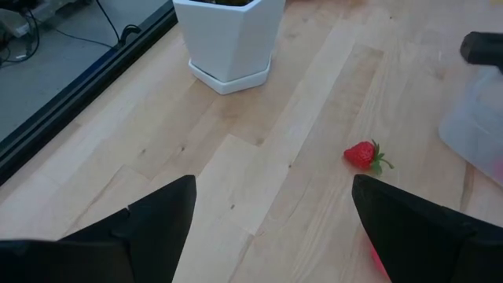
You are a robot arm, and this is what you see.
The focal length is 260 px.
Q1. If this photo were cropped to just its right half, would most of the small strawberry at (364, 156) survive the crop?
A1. Yes

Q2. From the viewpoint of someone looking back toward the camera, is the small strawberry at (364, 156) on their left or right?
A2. Left

